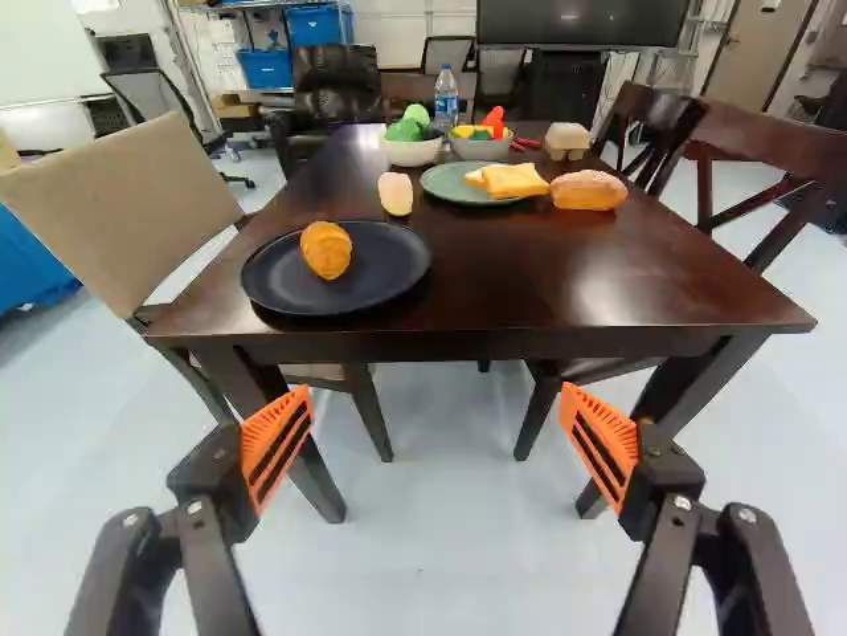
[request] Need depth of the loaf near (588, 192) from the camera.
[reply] approximately 56.5 centimetres
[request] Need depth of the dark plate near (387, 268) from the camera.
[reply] approximately 43.3 centimetres
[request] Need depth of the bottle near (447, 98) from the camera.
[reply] approximately 77.5 centimetres
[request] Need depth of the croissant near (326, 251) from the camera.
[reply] approximately 40.6 centimetres
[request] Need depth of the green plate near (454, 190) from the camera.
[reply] approximately 65.5 centimetres
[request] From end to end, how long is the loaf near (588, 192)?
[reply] approximately 13.1 centimetres
